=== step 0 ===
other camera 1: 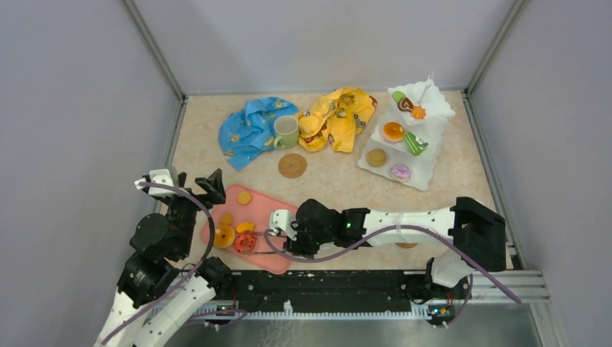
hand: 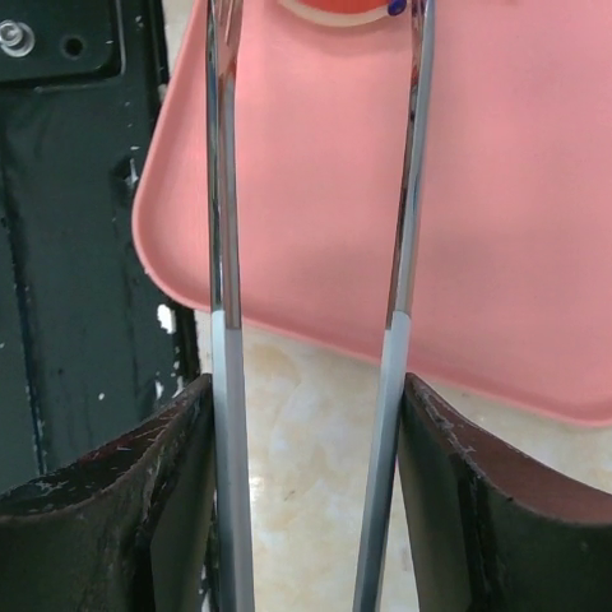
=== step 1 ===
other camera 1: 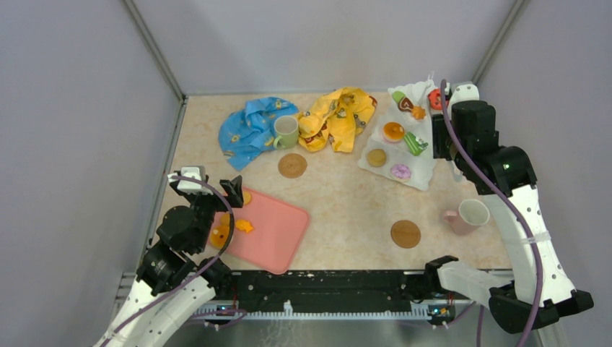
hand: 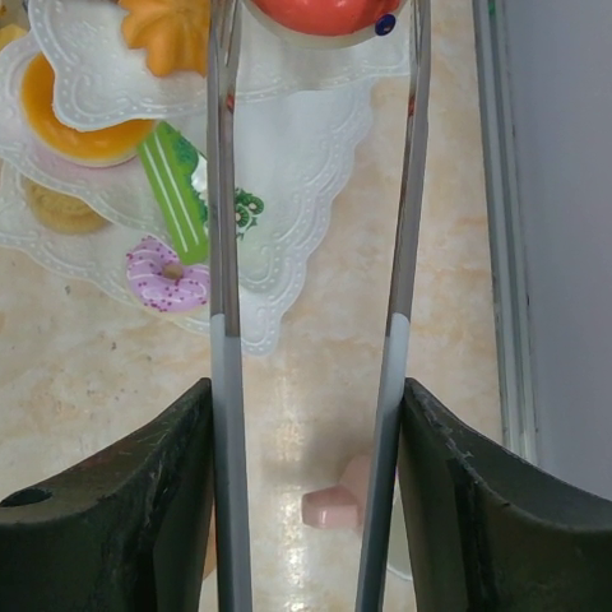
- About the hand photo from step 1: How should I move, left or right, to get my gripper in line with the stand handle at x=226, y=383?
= left
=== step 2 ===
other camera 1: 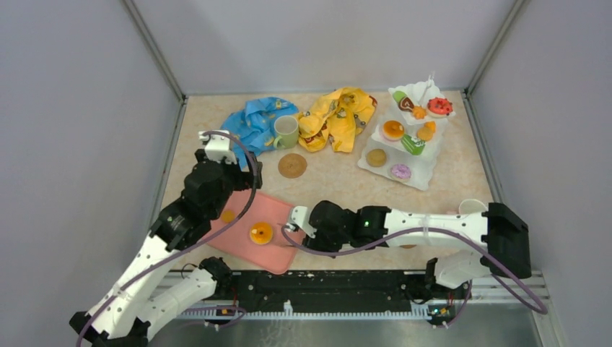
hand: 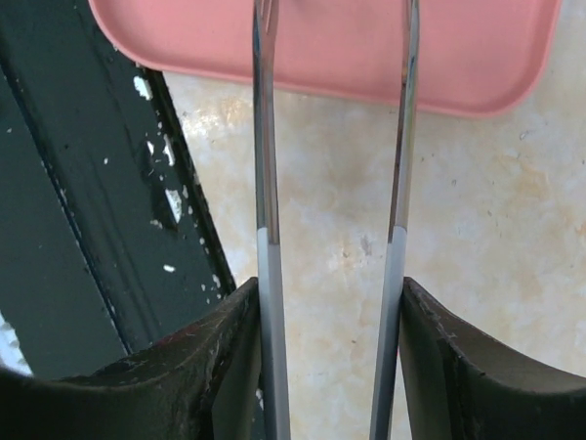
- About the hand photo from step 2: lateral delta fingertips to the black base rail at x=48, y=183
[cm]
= left 14.4
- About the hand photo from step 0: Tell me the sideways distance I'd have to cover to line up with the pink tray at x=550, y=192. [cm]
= right 9.5
